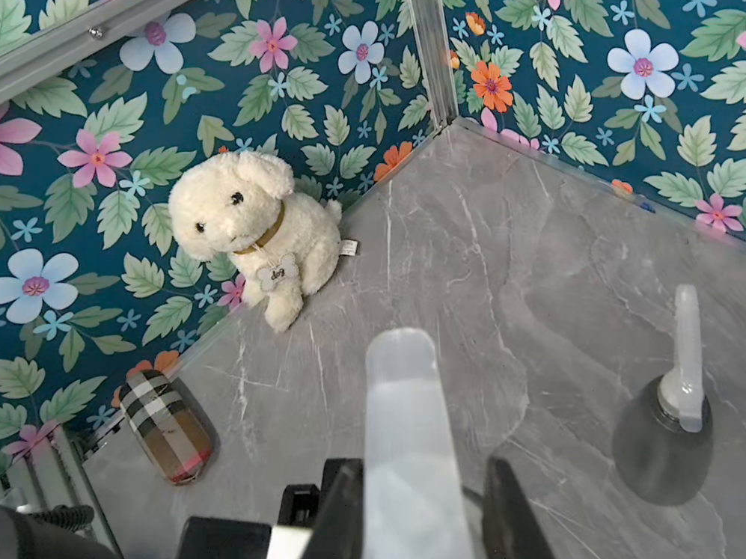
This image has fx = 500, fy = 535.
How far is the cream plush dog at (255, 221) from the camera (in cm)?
64.0
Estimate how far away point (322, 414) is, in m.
0.582
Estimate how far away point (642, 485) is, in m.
0.466
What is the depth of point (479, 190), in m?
0.766
